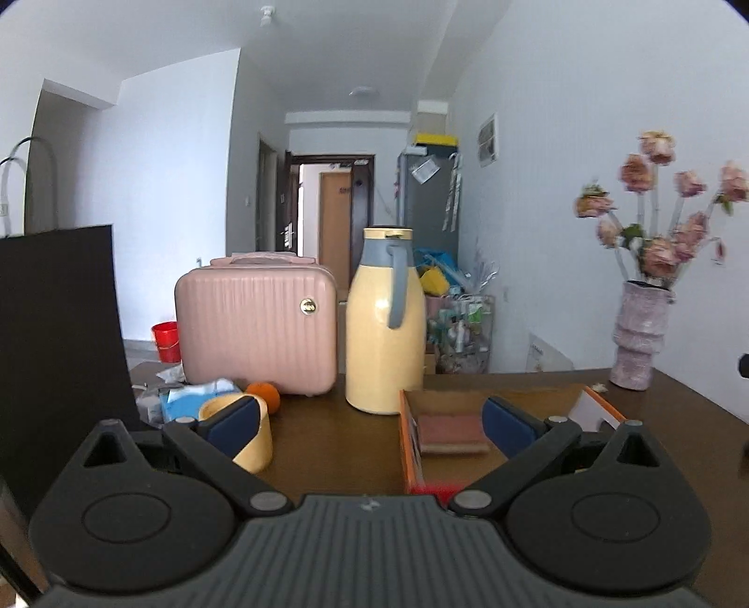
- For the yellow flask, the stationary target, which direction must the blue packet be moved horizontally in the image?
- Right
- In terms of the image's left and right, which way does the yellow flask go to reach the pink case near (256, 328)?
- Left
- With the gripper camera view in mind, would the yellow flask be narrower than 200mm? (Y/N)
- Y
